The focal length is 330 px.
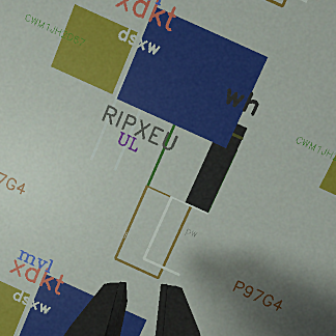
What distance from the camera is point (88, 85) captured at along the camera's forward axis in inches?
5.53

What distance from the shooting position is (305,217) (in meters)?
0.133

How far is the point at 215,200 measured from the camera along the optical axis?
0.136m

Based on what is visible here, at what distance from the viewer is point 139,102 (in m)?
0.139

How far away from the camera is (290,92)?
133 millimetres

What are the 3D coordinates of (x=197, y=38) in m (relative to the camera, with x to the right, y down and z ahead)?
(0.012, -0.050, 0.136)

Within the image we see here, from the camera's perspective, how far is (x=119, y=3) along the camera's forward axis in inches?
5.47

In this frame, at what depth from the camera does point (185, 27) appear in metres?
0.137

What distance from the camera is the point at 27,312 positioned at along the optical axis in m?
0.144

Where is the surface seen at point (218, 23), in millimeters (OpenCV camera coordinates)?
(20, -56, 136)

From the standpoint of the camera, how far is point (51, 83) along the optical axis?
0.465ft

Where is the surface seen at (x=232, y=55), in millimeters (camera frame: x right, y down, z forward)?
(26, -44, 135)
